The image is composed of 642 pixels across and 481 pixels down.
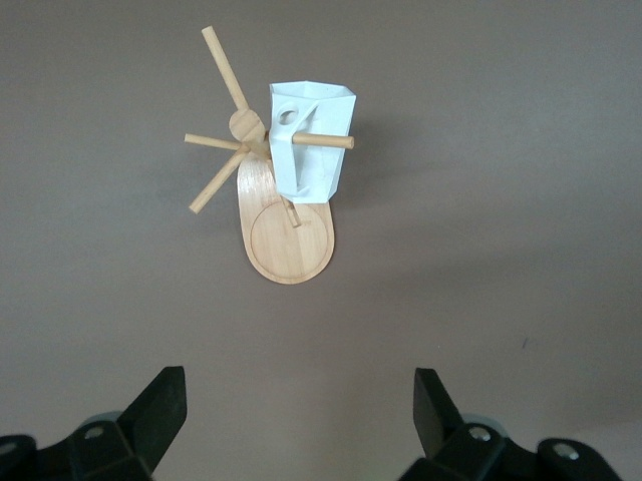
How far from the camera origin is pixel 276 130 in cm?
32.8

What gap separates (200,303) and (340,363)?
0.795 ft

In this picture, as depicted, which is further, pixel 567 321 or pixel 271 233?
pixel 567 321

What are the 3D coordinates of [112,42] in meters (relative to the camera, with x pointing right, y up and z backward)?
(-0.306, 0.293, -0.558)

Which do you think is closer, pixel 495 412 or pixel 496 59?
pixel 496 59

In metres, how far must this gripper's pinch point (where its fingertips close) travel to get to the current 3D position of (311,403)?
0.506

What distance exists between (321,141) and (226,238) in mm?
325

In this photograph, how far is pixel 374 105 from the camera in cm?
58.6

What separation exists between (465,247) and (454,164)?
13.0 cm

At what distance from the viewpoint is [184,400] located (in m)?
0.155

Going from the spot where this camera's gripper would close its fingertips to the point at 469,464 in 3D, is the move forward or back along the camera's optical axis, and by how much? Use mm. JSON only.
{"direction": "back", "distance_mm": 73}

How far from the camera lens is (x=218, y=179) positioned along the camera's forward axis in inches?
13.82

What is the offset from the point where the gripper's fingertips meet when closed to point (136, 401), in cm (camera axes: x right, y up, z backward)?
(-4.9, 1.3, 4.3)

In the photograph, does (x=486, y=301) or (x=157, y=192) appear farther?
(x=486, y=301)

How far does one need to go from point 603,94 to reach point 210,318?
2.312 ft

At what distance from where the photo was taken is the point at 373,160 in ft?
1.949

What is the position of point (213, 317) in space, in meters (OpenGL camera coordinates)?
(-0.174, -0.113, -0.608)

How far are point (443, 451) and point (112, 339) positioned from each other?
0.628 meters

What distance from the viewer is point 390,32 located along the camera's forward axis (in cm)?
57.5

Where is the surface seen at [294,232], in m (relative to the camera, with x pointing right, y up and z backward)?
(-0.045, 0.018, -0.590)

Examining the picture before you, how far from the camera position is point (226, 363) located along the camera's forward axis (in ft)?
2.024

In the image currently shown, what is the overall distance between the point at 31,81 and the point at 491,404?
2.849 ft

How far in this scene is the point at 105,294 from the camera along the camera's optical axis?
0.596 metres

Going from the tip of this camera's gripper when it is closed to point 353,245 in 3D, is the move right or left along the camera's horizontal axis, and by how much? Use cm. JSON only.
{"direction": "right", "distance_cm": 5.6}

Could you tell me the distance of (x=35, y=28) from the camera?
55.1cm
